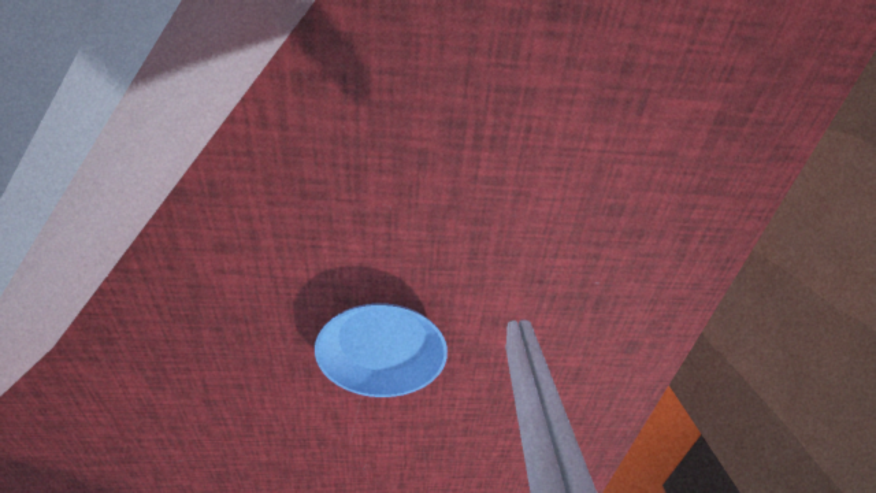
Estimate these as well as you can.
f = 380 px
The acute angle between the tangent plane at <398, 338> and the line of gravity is 90 degrees.
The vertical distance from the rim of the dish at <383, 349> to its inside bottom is 0.009 m.
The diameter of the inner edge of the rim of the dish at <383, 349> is 0.057 m.
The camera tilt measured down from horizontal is 58 degrees.
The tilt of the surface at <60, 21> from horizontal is 0 degrees.
